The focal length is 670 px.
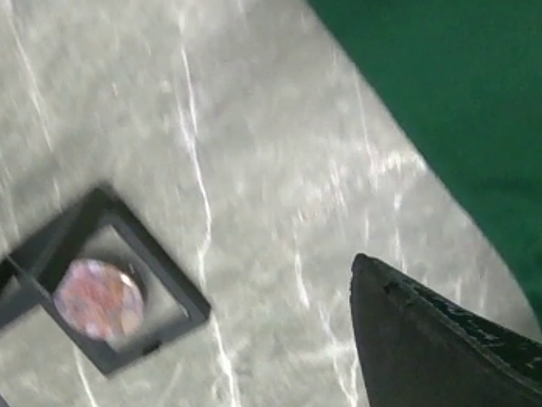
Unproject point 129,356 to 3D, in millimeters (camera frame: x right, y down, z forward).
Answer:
(-69, 74, 320)

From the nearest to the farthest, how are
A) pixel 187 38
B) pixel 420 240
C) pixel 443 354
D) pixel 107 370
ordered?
pixel 443 354 → pixel 187 38 → pixel 420 240 → pixel 107 370

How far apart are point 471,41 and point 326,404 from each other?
17.9 centimetres

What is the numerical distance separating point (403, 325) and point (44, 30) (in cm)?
20.7

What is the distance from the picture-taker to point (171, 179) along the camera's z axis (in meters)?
0.285

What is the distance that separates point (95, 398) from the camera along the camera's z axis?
1.147ft

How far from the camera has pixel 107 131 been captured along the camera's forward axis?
0.280 m

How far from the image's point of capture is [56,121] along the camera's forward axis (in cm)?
28.1

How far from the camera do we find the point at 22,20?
263 millimetres

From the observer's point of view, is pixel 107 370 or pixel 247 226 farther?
pixel 107 370

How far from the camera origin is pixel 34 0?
259 millimetres

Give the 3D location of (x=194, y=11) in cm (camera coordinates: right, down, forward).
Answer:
(-2.9, -7.3, 25.2)

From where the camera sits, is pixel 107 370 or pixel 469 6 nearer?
pixel 469 6

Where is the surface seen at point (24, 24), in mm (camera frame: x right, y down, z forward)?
(-102, -74, 264)

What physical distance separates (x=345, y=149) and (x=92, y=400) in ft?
0.640

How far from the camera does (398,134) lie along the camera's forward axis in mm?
262

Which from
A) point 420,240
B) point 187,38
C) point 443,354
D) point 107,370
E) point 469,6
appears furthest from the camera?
point 107,370

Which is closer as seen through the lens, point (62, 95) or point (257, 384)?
point (62, 95)

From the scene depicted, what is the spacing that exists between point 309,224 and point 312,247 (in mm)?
11

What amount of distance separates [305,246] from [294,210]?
0.017 meters

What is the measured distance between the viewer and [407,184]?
0.888ft

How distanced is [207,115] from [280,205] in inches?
1.91

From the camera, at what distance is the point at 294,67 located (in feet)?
0.841
